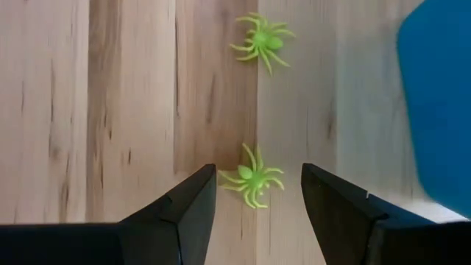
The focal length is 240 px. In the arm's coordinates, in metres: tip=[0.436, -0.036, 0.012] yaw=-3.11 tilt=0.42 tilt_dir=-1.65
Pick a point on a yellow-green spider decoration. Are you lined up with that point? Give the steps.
Yellow-green spider decoration: pixel (257, 176)
Where the gripper would land: (259, 169)
Gap right in the picture ≈ 0.000 m
Gap up in the picture ≈ -0.003 m
Picture right, in the arm's axes = (cos(yaw), sin(yaw)) = (cos(-3.11), sin(-3.11)) = (-1.000, -0.032)
Picture up, in the arm's axes = (-sin(yaw), cos(yaw)) = (0.032, -1.000)
Move = gap right × picture right + gap up × picture up = 0.000 × (-1.000, -0.032) + (-0.003) × (0.032, -1.000) = (0.000, 0.003) m
Goal = tip + move = (0.436, -0.036) + (0.000, 0.003) = (0.436, -0.033) m
Distance to move = √(0.000² + 0.003²) = 0.003 m
Lined up (within 0.02 m)? 0.003 < 0.02, so yes
